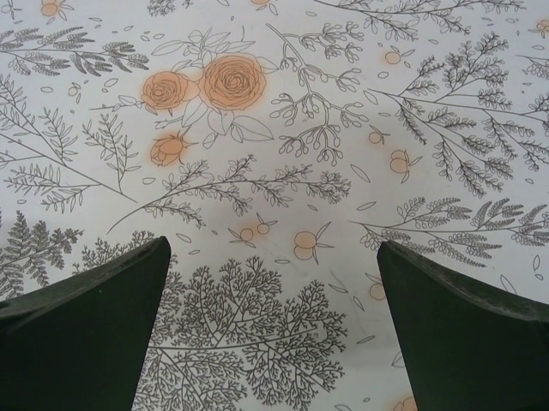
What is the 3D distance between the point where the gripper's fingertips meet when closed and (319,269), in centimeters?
3.5

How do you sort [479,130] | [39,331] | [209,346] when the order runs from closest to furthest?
[39,331], [209,346], [479,130]

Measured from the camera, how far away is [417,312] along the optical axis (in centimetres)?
10.8

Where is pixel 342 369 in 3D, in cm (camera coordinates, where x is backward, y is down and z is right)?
(-15.7, 7.8, 3.1)

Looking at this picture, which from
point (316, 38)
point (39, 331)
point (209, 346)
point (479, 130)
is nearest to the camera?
point (39, 331)

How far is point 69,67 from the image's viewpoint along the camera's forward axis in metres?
0.21

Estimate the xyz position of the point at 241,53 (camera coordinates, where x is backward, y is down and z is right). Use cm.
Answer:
(-20.7, -9.3, -2.1)

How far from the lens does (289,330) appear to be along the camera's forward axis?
0.16m

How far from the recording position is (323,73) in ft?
0.66

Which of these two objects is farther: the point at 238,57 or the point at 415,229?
the point at 238,57

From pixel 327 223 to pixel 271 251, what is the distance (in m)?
0.03

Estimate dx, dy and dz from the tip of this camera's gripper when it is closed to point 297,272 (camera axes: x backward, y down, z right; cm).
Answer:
(-2.1, 1.5, 1.2)

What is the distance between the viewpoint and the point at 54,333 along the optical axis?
74 mm

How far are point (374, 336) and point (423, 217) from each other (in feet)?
0.21

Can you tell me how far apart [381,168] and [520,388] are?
0.431 feet

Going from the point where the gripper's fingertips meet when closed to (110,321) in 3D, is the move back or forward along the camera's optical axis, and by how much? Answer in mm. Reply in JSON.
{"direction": "back", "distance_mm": 51}

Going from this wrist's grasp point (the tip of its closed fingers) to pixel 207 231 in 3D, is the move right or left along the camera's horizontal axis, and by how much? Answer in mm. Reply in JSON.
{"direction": "left", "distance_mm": 35}

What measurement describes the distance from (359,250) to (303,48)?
0.13m

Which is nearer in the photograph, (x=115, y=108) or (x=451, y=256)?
(x=451, y=256)

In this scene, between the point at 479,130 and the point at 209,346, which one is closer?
the point at 209,346

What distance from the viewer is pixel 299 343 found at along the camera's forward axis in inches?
6.35

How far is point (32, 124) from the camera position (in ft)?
0.65

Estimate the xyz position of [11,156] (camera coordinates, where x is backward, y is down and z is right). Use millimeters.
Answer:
(-193, -28, -153)

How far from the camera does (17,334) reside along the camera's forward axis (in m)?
0.06

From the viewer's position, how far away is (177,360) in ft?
0.53

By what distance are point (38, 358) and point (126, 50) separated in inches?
7.72

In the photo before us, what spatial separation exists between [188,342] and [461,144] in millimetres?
178
